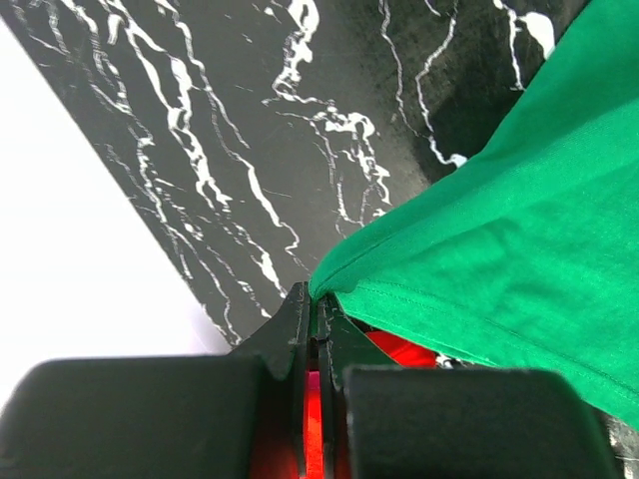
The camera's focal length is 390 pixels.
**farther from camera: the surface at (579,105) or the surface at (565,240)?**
the surface at (565,240)

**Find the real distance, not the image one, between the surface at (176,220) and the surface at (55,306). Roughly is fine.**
5 inches

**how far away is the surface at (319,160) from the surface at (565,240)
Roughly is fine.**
6 inches

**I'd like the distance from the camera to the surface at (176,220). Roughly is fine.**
14 inches

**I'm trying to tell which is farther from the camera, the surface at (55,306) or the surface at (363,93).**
the surface at (55,306)

